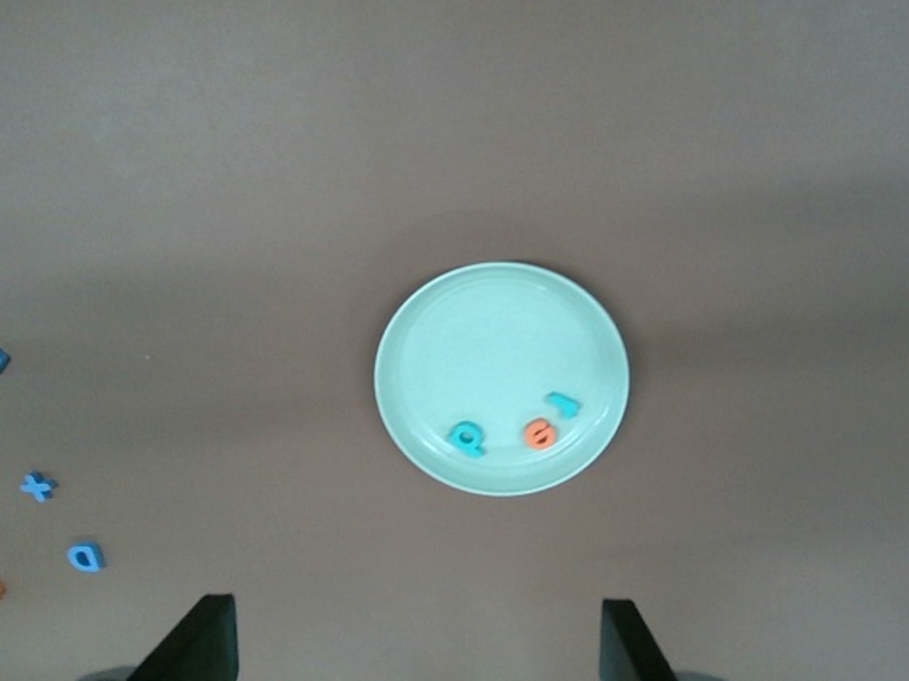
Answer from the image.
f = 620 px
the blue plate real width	19.8 centimetres
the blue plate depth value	49.5 centimetres
